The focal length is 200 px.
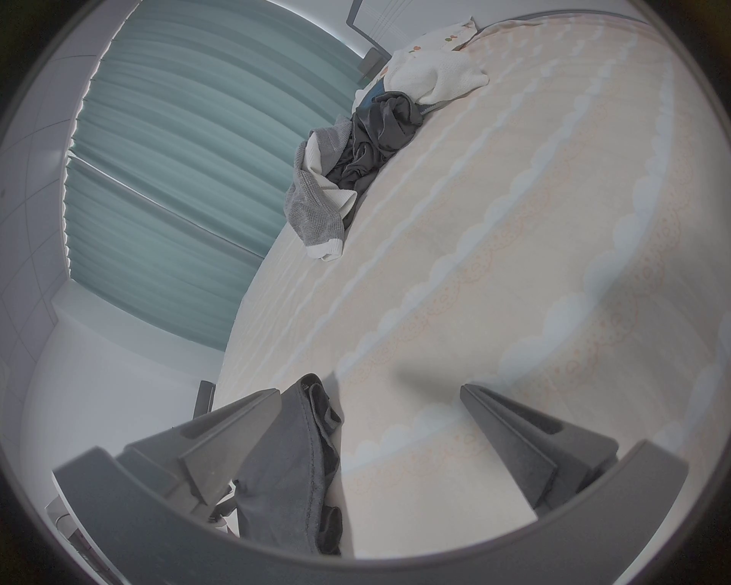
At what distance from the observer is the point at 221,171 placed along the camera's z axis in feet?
3.62

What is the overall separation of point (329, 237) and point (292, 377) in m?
0.20

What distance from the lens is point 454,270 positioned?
12.5cm

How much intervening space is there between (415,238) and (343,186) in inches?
7.82

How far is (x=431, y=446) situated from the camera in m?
0.09

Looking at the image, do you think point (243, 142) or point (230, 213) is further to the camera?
point (230, 213)

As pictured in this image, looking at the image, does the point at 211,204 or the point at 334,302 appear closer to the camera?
the point at 334,302

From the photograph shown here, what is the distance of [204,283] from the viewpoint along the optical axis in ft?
5.29

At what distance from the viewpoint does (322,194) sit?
0.27 meters

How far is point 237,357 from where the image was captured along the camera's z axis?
0.66 m

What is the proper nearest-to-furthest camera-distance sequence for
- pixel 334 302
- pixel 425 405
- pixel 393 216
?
pixel 425 405, pixel 393 216, pixel 334 302

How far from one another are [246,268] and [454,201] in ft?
6.33

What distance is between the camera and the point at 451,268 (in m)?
0.13

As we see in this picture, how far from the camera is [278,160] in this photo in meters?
1.19

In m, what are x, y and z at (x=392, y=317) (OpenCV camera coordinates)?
(0.021, 0.019, 0.153)

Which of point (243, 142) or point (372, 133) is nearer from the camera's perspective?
point (372, 133)

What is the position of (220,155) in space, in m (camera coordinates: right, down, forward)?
(-1.028, -0.973, 1.028)

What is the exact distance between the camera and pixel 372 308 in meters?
0.18

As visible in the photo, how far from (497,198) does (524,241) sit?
0.04 meters

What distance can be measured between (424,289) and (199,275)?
2.16m

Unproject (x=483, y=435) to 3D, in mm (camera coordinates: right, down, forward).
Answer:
(56, 68, 72)

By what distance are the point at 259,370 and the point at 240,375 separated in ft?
0.76

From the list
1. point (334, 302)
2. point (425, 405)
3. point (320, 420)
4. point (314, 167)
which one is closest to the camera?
point (425, 405)
